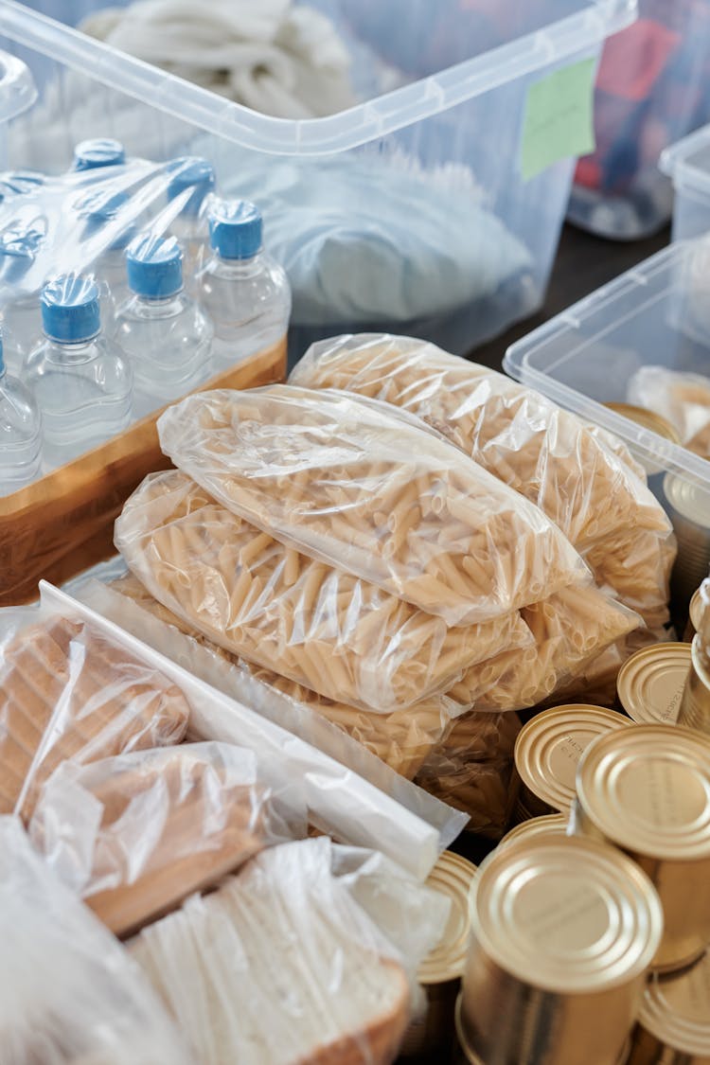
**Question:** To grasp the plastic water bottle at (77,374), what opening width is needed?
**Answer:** It's about 57 millimeters across.

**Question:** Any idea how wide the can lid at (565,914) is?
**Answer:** I'd say 82 millimeters.

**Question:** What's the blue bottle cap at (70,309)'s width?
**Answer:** Somewhere near 36 millimeters.

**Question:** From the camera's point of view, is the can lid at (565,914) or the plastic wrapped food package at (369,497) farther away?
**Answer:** The plastic wrapped food package sits farther back.

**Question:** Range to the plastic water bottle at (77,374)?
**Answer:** Roughly 978 millimeters from the viewpoint.

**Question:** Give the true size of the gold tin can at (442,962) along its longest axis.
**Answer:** Estimated 91 millimeters.

